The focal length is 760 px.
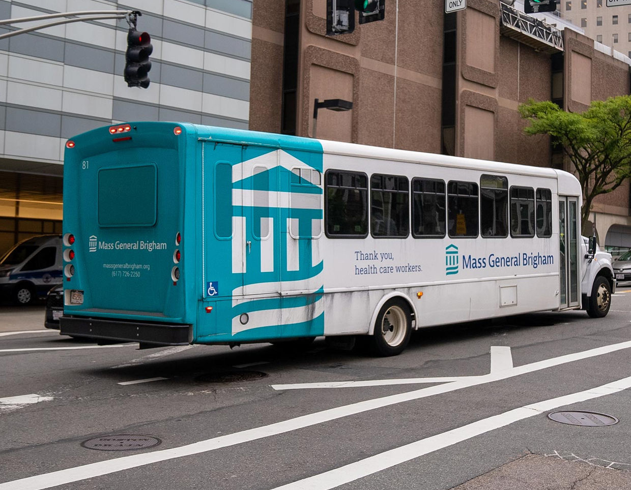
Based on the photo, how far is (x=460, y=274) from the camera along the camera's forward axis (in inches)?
488

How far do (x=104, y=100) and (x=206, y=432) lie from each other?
20113 millimetres

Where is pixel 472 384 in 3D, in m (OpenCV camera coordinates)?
(1.85, 1.64, 8.98)

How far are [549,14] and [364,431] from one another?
54.8 meters

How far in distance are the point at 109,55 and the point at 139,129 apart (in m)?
17.2

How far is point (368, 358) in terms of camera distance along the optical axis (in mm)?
10963

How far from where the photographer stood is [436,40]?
126 ft

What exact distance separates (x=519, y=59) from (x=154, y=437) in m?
42.8

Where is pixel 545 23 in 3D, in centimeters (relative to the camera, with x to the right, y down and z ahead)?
(1399, -1349, 4631)

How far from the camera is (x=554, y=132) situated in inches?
1629

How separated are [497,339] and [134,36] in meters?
9.17

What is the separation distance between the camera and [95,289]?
9.58 m

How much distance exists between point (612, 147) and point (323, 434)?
125 ft

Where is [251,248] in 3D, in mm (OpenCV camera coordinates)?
(-764, 40, 9112)

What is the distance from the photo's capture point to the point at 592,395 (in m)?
8.39

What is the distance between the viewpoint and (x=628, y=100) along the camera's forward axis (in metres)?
40.3

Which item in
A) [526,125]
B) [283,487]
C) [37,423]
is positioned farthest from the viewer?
[526,125]

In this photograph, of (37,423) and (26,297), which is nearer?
(37,423)

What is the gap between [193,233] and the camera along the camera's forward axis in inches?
338

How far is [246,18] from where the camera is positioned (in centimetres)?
2913

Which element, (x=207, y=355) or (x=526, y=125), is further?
(x=526, y=125)

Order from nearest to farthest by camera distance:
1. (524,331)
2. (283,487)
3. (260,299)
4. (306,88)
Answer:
1. (283,487)
2. (260,299)
3. (524,331)
4. (306,88)

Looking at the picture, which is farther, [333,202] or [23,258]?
[23,258]
